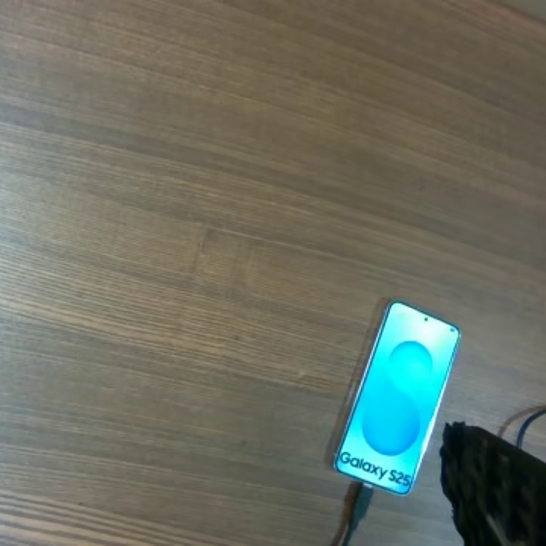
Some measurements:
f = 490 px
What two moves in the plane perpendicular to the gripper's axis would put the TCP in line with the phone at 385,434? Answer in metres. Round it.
0.13 meters right, 0.22 meters down
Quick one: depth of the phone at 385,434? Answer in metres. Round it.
around 0.40 meters
